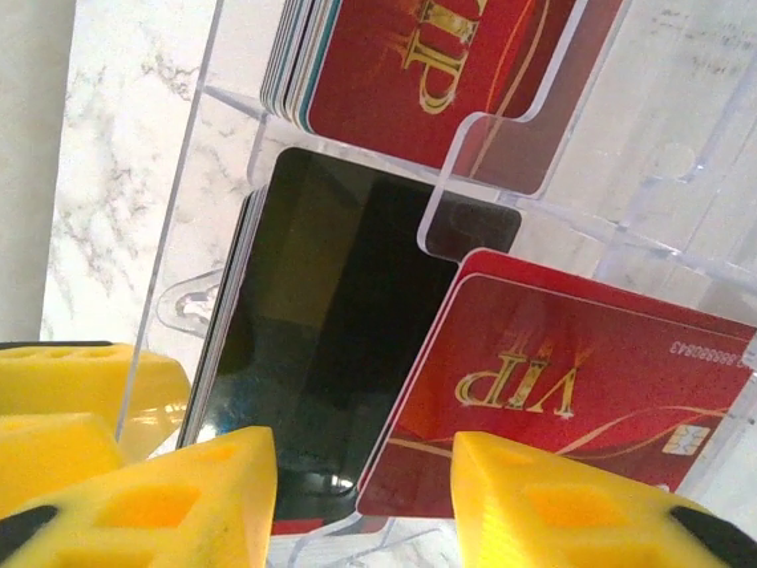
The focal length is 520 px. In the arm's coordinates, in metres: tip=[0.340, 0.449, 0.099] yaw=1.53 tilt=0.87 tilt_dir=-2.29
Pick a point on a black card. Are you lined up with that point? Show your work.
Black card: at (320, 316)
Where the gripper would land if lowered straight down: (380, 450)
Error right in the picture ≈ -0.009 m
Error up in the picture ≈ 0.025 m
Picture right, in the arm's axes = (cos(yaw), sin(yaw)) = (cos(1.53), sin(1.53)) = (0.041, 0.999)
Picture up, in the arm's axes = (-sin(yaw), cos(yaw)) = (-0.999, 0.041)
Move = error right · picture right + error up · picture up = -0.009 · (0.041, 0.999) + 0.025 · (-0.999, 0.041) = (-0.025, -0.008) m
Target = tip + move = (0.340, 0.449) + (-0.025, -0.008) = (0.315, 0.441) m
Length of the move = √((-0.025)² + (-0.008)²) = 0.026 m
Lined up (within 0.02 m)? 0.026 ≥ 0.02, so no
